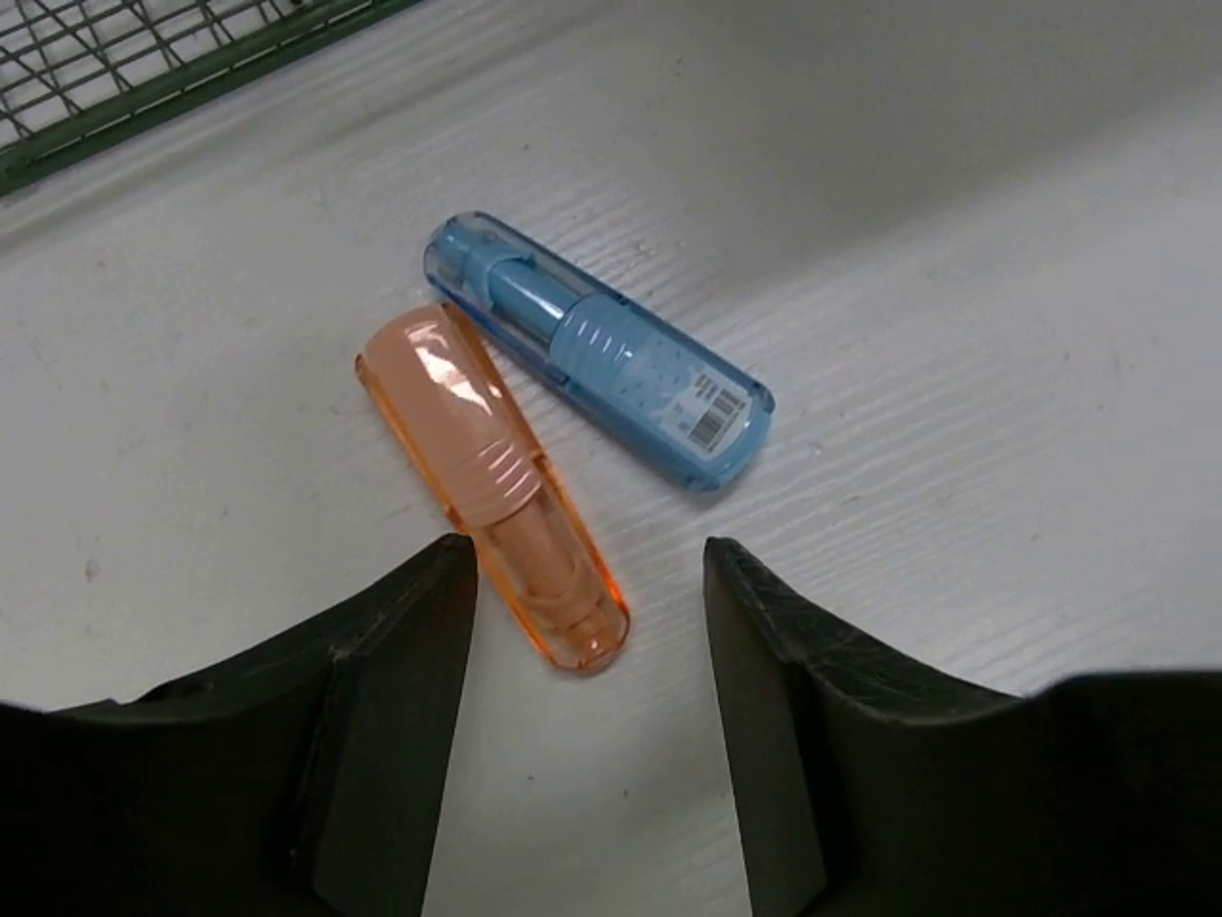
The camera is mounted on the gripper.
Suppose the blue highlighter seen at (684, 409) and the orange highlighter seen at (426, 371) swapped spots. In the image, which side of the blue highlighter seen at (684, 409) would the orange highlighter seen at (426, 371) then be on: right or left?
right
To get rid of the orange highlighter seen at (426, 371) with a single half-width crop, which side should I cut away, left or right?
left
